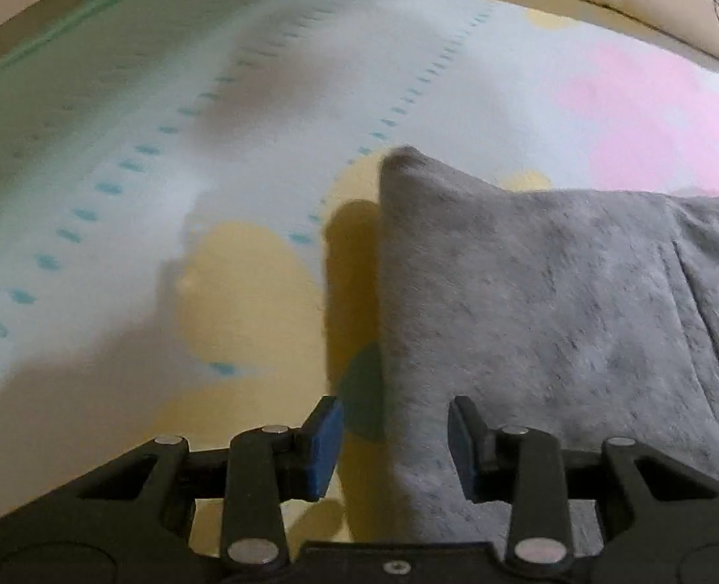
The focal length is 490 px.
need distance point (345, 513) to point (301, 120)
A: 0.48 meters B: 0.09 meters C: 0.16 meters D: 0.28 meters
D: 0.28 meters
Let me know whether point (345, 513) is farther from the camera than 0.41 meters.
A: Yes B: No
B: No
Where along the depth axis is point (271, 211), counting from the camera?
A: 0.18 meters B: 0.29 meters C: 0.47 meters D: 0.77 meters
B: 0.29 meters
